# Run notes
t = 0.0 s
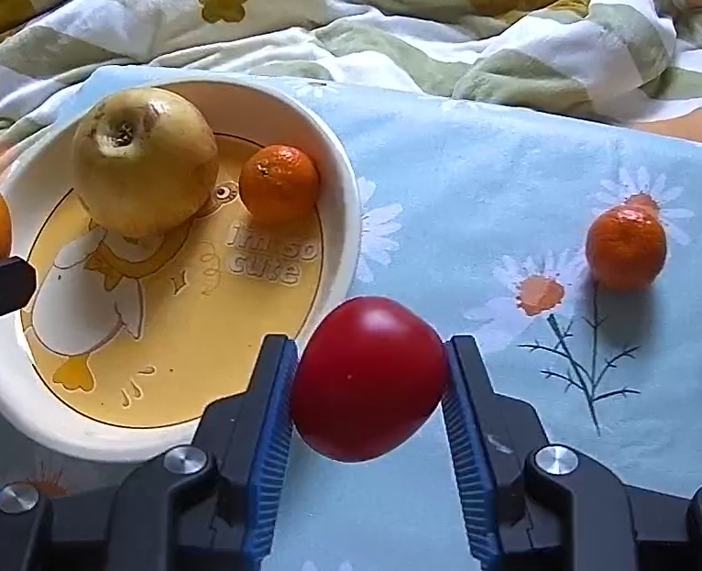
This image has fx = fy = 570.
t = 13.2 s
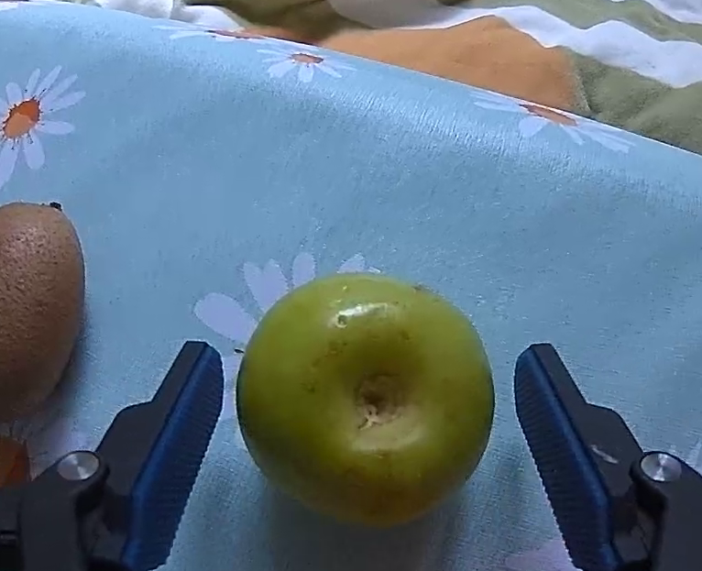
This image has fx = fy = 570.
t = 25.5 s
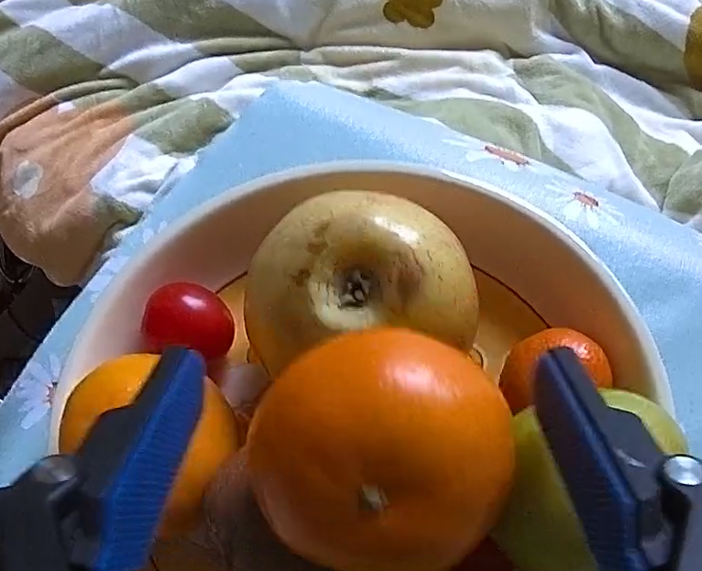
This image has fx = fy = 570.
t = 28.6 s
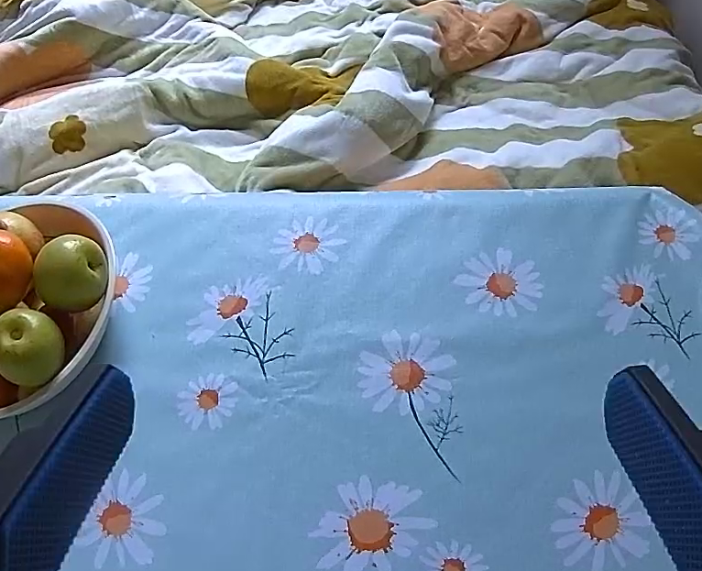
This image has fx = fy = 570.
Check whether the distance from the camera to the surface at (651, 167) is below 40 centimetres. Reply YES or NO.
NO.
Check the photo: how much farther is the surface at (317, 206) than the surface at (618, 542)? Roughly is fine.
17 centimetres.
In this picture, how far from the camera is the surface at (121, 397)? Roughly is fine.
12 centimetres.
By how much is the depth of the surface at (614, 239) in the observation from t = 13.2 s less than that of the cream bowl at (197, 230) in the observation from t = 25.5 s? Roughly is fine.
6 centimetres.
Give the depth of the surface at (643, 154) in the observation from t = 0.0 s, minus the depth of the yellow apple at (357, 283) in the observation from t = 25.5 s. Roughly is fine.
12 centimetres.
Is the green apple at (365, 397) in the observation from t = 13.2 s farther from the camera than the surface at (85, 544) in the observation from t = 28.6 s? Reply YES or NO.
NO.
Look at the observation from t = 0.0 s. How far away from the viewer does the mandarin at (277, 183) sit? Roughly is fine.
24 centimetres.
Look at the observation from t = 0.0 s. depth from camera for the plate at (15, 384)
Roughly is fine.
22 centimetres.
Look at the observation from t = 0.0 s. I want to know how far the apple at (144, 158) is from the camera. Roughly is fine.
23 centimetres.
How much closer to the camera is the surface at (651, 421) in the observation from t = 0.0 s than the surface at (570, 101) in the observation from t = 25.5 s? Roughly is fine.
25 centimetres.
